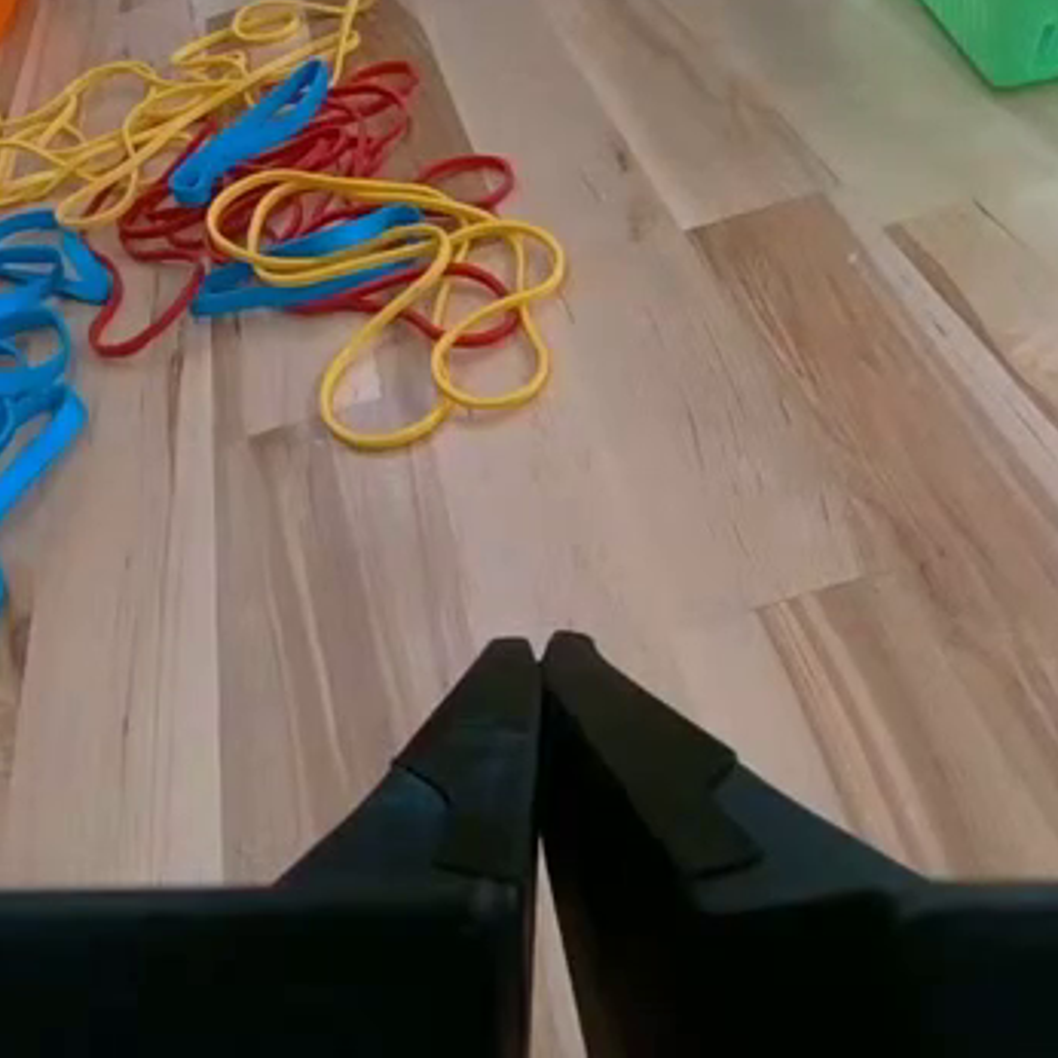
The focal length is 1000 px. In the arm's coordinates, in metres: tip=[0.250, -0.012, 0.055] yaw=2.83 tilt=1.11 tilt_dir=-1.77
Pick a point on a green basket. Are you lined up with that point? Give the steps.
Green basket: at (1047, 16)
Where the gripper would land if lowered vertically: (609, 905)
Offset right in the image ≈ 0.137 m
Offset up in the image ≈ 0.204 m
Image right, in the arm's axes = (cos(yaw), sin(yaw)) = (cos(2.83), sin(2.83)) = (-0.952, 0.307)
Image up, in the arm's axes = (-sin(yaw), cos(yaw)) = (-0.307, -0.952)
Move = offset right × image right + offset up × image up = 0.137 × (-0.952, 0.307) + 0.204 × (-0.307, -0.952) = (-0.193, -0.152) m
Goal = tip + move = (0.250, -0.012) + (-0.193, -0.152) = (0.057, -0.164) m
Distance to move = √((-0.193)² + (-0.152)²) = 0.246 m
Lined up (within 0.02 m)? 0.246 ≥ 0.02, so no
